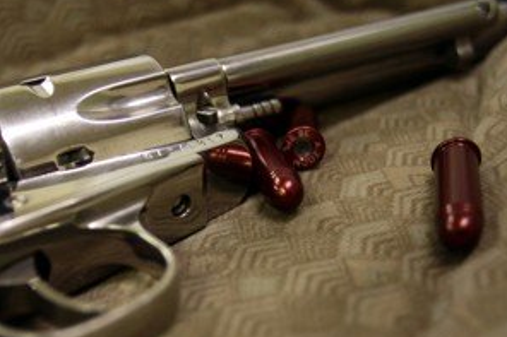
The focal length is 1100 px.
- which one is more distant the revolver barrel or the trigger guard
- the revolver barrel
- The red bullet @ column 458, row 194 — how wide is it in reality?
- 12 mm
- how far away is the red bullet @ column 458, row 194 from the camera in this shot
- 331 mm
